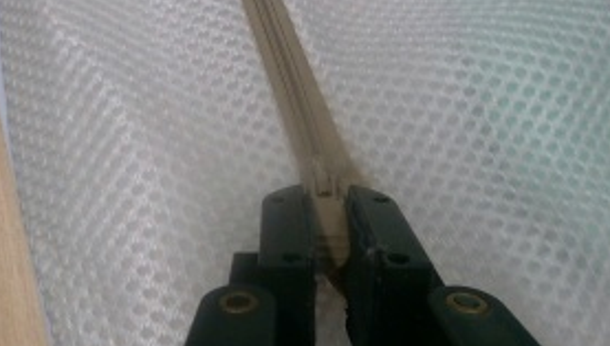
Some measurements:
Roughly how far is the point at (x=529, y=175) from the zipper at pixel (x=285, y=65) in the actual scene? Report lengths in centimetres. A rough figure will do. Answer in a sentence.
Measured point to point, the point at (x=529, y=175) and the zipper at pixel (x=285, y=65) are 7cm apart.
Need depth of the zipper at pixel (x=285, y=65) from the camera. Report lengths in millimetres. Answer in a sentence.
From where the picture was taken, the zipper at pixel (x=285, y=65) is about 133mm away.
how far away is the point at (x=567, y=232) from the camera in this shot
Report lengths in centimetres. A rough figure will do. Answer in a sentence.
Relative to the camera, the point at (x=567, y=232) sits at a depth of 13cm.
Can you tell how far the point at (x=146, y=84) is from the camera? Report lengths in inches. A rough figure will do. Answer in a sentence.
The estimated depth of the point at (x=146, y=84) from the camera is 5in.
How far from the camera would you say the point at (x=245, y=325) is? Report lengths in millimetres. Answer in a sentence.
The estimated depth of the point at (x=245, y=325) from the camera is 65mm.
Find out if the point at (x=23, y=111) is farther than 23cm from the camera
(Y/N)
N
